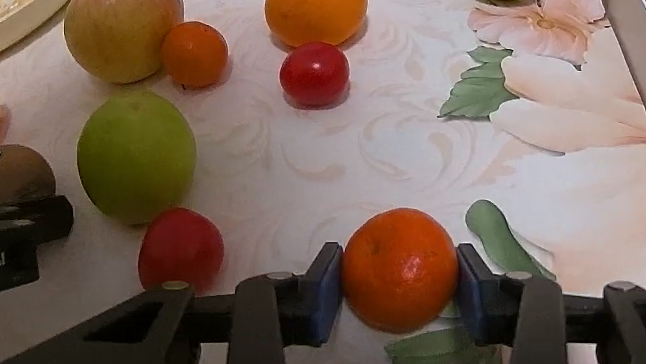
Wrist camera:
<question>Teleop here, how wide is the red cherry tomato at 315,70 so I can set the jaws?</question>
<answer>The red cherry tomato at 315,70: about 3.3cm.</answer>
<question>Let's figure out how wide the orange at 401,269 is.</question>
<answer>About 3.3cm, judging by the image.</answer>
<question>Work out whether the orange at 401,269 or the red cherry tomato at 315,70 is the more distant one.</question>
<answer>The red cherry tomato sits farther back.</answer>
